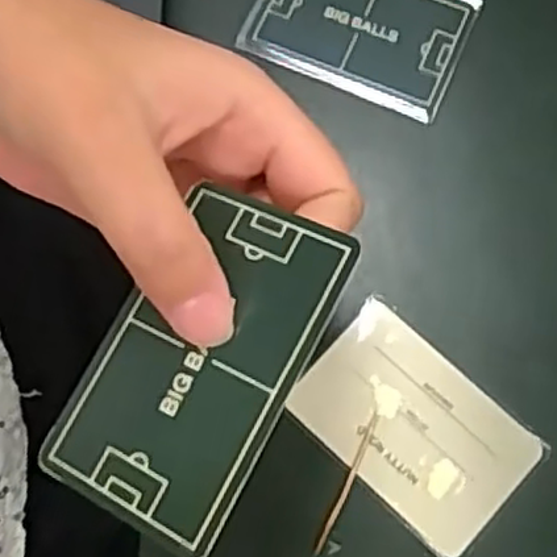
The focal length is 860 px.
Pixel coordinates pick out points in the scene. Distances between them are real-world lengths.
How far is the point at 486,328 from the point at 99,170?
0.183 meters

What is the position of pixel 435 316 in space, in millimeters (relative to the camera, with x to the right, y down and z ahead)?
(61, 15, 333)

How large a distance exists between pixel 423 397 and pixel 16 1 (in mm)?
196

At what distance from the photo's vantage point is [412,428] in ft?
1.052

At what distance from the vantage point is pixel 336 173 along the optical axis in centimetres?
22.9

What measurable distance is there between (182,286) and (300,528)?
0.150m

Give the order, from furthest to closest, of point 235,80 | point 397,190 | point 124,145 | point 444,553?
point 397,190, point 444,553, point 235,80, point 124,145

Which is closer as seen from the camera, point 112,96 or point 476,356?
point 112,96

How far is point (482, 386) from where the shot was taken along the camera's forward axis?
0.324m

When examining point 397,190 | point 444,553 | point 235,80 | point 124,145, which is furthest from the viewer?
point 397,190

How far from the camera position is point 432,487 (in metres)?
0.315

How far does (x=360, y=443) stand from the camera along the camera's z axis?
32.1 centimetres

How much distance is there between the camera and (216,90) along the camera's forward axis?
227 millimetres

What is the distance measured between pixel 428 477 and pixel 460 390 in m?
0.034

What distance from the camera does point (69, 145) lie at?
20.8 cm

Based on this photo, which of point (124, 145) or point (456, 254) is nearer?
point (124, 145)

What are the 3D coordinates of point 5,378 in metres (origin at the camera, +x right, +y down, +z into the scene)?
(-0.137, 0.050, 0.446)

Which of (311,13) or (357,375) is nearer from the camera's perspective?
(357,375)

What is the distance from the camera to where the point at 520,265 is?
34.0 cm

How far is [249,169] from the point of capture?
0.238m

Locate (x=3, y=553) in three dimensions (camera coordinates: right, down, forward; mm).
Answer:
(-130, 131, 426)

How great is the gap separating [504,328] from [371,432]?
0.216 feet
